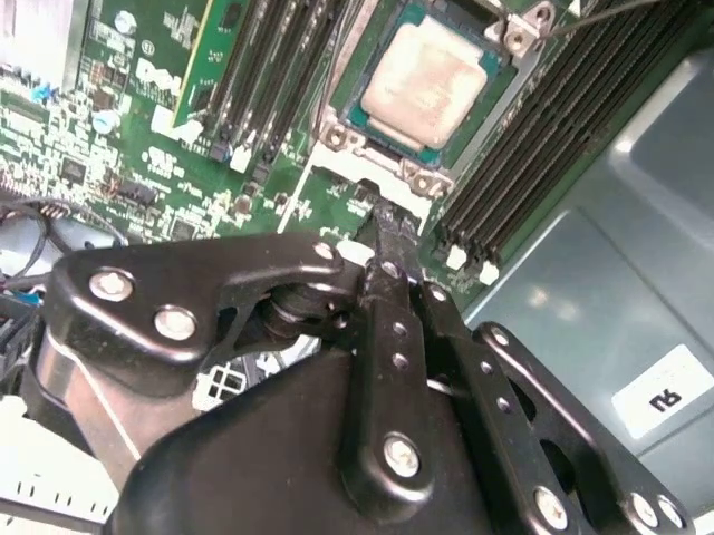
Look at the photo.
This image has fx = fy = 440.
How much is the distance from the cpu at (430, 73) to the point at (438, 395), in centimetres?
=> 14 centimetres
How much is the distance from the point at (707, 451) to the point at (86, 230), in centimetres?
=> 29 centimetres
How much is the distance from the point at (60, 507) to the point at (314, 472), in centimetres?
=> 26 centimetres
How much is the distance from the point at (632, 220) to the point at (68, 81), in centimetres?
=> 24 centimetres
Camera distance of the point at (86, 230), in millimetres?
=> 249 millimetres
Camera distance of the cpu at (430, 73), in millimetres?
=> 182 millimetres
